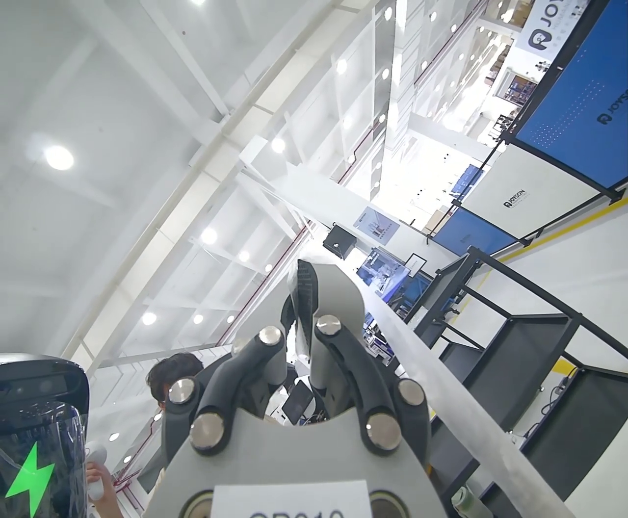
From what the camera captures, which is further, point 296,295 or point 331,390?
point 296,295

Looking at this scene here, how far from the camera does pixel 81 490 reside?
0.697ft

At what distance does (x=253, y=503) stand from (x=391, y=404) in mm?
40

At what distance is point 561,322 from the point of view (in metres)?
0.667

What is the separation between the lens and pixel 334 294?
0.100m

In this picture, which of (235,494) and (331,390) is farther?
(331,390)

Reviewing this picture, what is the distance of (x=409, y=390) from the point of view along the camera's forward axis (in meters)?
0.070

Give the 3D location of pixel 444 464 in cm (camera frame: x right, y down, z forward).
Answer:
(45.8, 67.6, 75.6)

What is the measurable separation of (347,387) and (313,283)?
0.143 ft

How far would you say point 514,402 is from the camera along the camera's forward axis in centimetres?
65.1

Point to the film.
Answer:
(431,376)

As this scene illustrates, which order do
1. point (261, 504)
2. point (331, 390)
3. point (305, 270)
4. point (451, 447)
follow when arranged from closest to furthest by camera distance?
1. point (261, 504)
2. point (331, 390)
3. point (305, 270)
4. point (451, 447)

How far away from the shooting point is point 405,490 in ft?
0.162

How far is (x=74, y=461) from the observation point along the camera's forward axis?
22.0cm

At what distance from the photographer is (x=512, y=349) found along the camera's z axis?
0.828 m

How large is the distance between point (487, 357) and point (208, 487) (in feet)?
4.014

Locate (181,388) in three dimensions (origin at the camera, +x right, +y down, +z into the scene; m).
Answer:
(-0.037, 0.038, 0.070)

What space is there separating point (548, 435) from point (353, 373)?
1.390 meters
